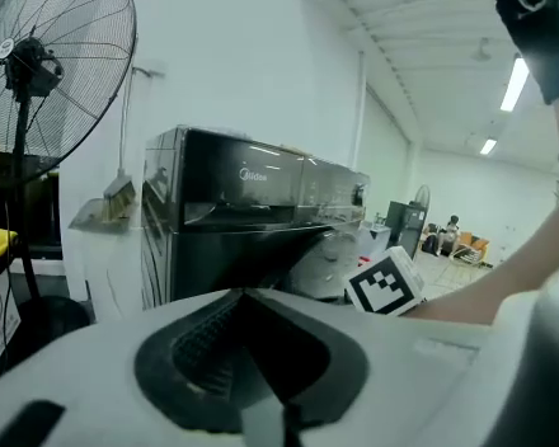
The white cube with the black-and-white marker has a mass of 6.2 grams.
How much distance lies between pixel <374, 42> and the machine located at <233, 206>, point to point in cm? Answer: 268.9 cm
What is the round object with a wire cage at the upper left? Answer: It is a large black fan.
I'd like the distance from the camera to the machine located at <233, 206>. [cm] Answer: 24.7 cm
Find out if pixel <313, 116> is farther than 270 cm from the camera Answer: no
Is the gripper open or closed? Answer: The black gripper fingers look closed, with their tips together.
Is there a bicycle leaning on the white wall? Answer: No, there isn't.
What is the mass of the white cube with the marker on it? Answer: 6.2 grams
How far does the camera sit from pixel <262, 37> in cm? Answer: 87.1 cm
